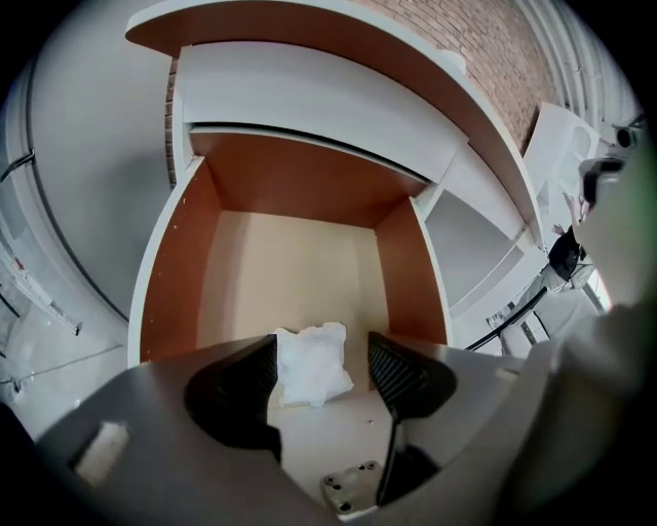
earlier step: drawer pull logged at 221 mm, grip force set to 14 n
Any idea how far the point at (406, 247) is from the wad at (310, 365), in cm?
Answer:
20.6
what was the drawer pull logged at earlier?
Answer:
the drawer pull was logged at 221 mm.
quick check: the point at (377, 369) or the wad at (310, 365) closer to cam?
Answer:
point at (377, 369)
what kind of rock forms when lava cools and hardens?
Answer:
igneous rock
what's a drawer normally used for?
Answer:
storing things
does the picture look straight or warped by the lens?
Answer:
it's warped, with a strong fisheye curve and dark corners.
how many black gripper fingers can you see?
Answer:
there are two black gripper fingers.
